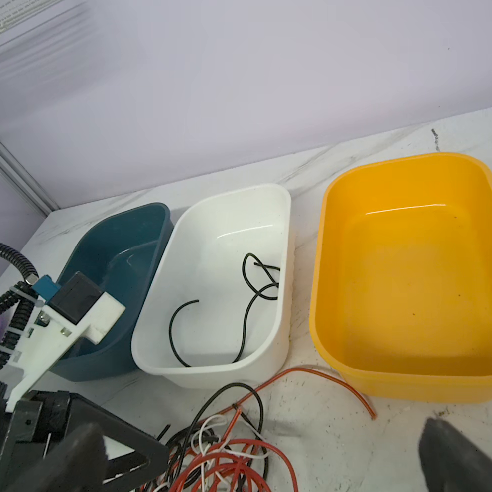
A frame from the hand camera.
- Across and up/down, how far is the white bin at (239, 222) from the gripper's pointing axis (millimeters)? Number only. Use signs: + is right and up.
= (-22, -101)
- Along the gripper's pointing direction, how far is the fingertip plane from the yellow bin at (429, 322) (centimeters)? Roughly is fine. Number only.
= 19
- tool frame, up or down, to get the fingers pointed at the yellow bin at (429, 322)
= down
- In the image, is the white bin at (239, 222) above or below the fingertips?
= above
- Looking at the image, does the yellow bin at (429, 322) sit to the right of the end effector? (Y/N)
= Y
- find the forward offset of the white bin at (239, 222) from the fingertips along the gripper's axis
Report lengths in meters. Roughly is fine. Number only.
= 0.38
